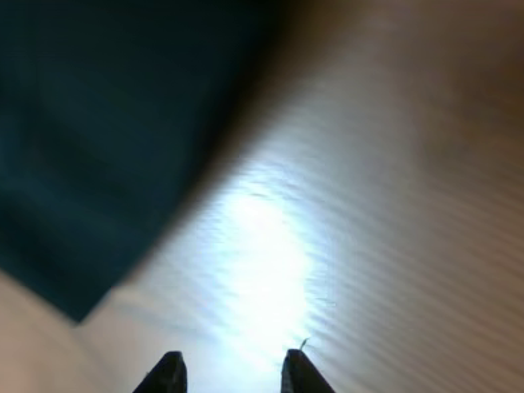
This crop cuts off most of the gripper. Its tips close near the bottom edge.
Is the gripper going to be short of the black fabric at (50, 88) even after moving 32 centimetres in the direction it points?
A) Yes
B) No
B
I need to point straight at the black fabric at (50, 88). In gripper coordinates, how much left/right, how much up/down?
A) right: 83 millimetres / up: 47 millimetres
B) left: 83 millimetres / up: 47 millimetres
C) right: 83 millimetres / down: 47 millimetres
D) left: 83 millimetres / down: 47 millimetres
B
